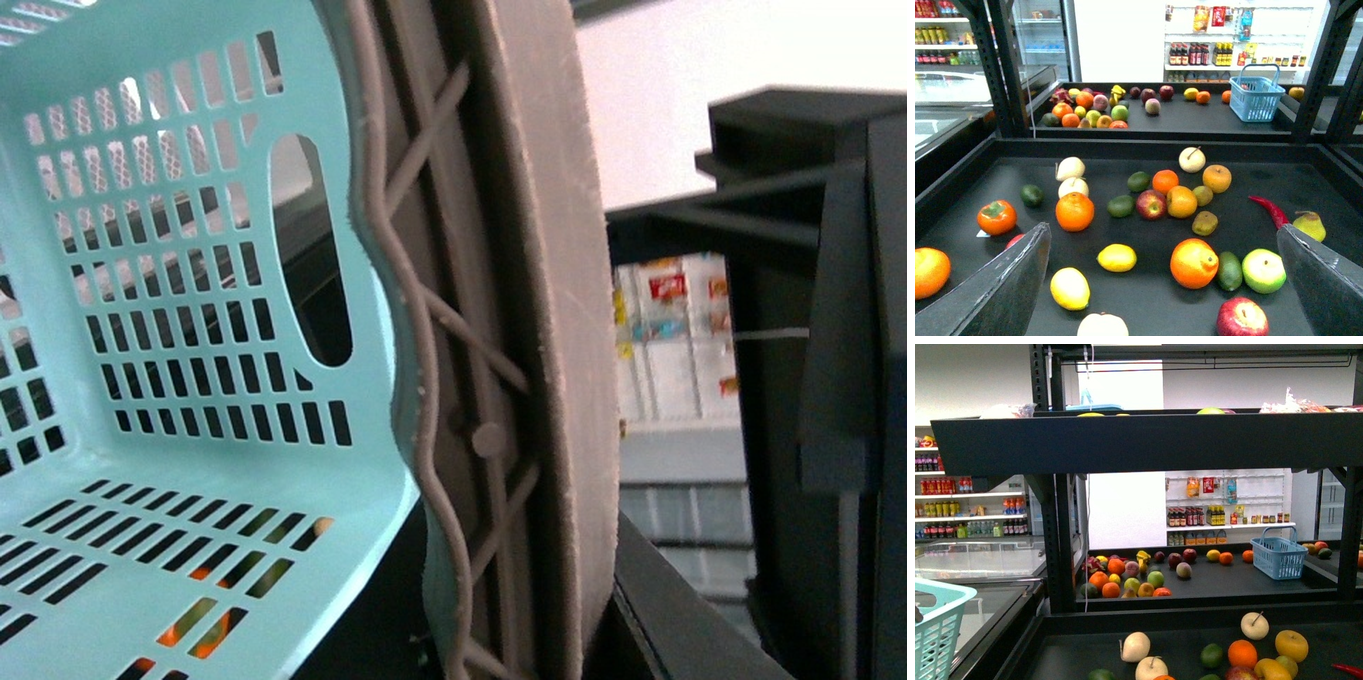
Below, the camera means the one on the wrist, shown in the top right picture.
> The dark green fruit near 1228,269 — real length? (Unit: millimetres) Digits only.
77
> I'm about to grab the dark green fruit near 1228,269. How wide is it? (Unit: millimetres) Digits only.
46
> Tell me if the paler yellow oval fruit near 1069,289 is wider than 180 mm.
no
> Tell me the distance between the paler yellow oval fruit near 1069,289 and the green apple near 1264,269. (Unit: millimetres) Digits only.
373
